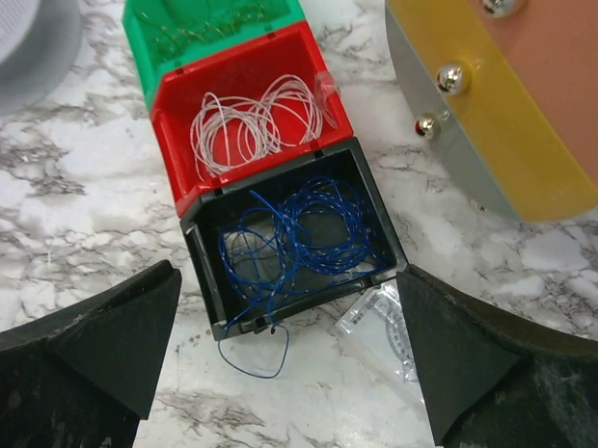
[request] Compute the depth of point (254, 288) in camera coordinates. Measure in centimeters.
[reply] That's 37.7 centimeters.
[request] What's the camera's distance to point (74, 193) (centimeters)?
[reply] Around 41.9 centimeters.
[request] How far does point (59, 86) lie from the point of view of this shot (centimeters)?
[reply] Close to 44.7 centimeters.
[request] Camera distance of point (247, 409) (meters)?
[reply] 0.358 meters.
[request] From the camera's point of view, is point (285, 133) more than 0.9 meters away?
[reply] no
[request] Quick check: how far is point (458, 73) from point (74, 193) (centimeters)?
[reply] The distance is about 40.0 centimeters.
